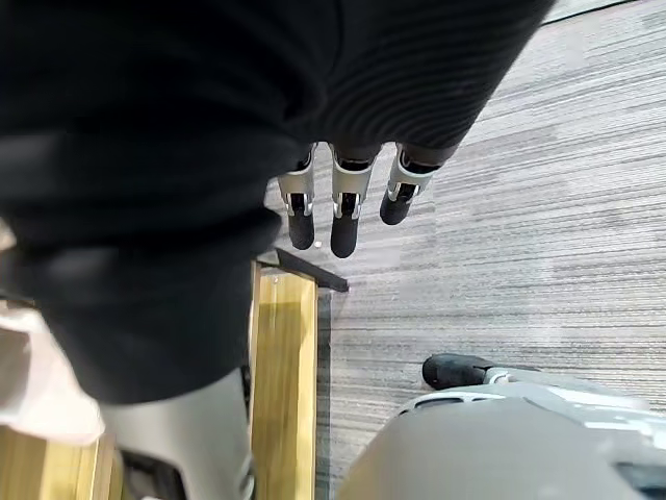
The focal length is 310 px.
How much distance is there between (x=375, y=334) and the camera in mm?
587

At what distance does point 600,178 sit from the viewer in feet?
1.575

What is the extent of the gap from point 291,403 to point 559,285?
18.16 inches

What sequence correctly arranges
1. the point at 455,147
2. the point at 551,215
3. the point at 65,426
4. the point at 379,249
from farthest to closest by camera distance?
the point at 379,249 → the point at 551,215 → the point at 65,426 → the point at 455,147

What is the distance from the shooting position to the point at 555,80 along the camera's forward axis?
0.541 m

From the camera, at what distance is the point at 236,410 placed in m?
0.061

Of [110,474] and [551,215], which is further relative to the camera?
[551,215]

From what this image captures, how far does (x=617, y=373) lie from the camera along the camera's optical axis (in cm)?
42.6

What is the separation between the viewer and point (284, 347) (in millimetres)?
555

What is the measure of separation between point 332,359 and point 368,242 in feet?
0.799

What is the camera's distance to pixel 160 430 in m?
0.052

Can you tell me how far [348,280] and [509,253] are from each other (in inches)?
11.27

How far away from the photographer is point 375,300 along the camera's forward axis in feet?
1.969

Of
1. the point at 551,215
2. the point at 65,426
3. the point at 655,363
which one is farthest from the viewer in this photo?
the point at 551,215

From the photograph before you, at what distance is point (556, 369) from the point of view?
0.458 meters

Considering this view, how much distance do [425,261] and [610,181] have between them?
0.975 ft

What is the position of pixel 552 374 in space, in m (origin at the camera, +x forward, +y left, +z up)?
(0.459, -0.333, -0.163)

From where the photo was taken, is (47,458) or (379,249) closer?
(47,458)

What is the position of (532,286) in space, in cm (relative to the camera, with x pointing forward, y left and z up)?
(49.2, -32.5, -3.7)

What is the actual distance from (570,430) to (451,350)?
0.428 metres

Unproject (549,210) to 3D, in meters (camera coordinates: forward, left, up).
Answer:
(0.502, -0.360, 0.084)

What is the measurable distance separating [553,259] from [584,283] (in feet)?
0.171
